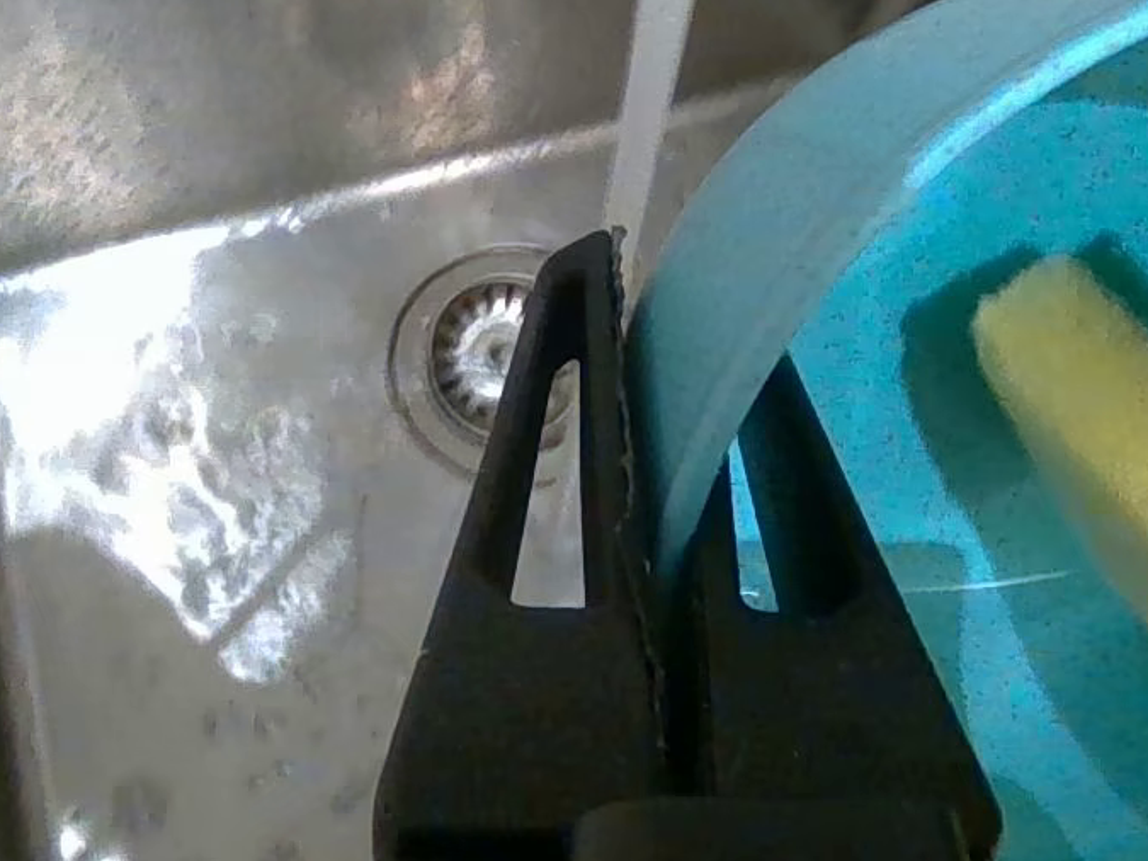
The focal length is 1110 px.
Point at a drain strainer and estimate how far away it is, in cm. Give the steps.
Location: (456, 337)
Opposite edges: (422, 443), (484, 250)
Span in pixels = √((484 − 422)² + (443 − 250)²) = 203 px
True span ≈ 9.7 cm
Depth = focal length × true span / span in pixels = 1110 × 9.7 / 203 = 53.0 cm
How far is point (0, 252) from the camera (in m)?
0.471
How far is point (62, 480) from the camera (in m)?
0.459
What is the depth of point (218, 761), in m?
0.422
